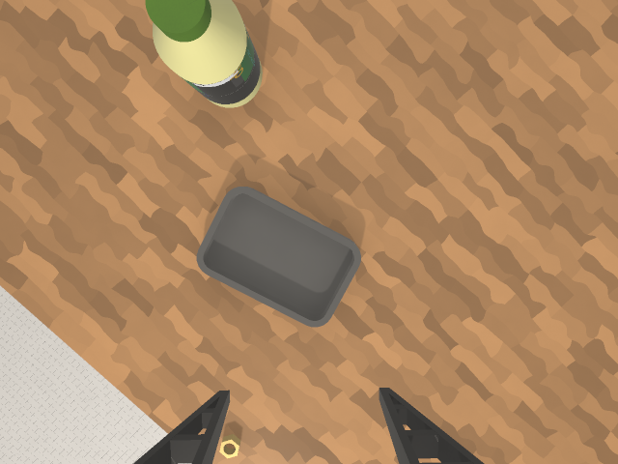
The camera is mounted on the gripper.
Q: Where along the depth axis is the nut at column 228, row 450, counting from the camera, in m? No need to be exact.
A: Somewhere near 0.37 m.
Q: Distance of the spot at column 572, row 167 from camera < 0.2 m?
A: No
